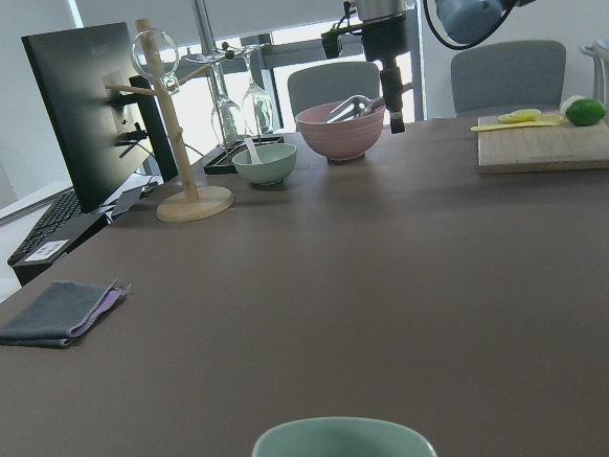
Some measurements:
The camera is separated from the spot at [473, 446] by 37.1 centimeters.
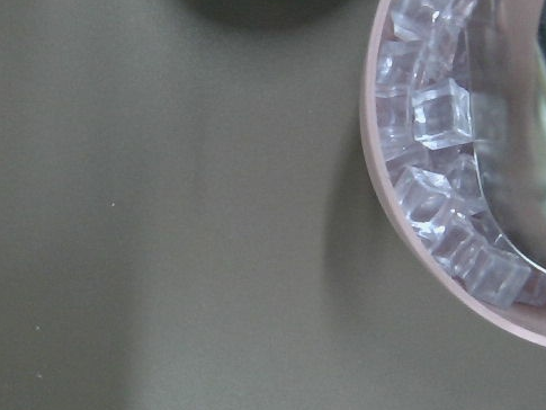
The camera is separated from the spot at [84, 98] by 27.7 centimeters.
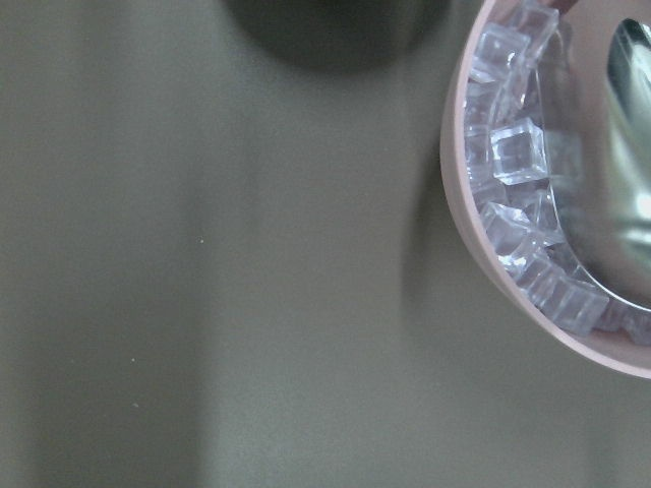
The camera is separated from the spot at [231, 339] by 26.6 centimeters.
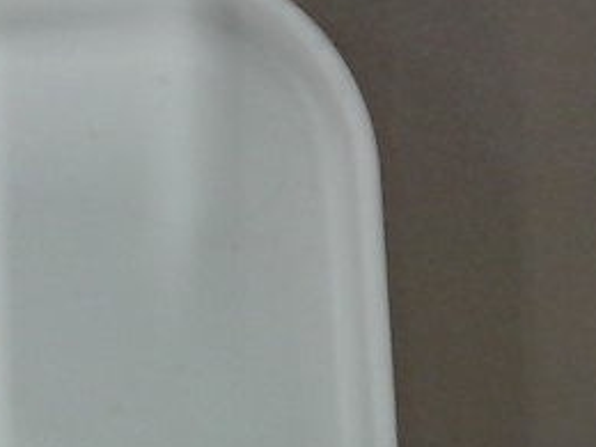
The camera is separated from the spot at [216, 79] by 16.8 centimeters.
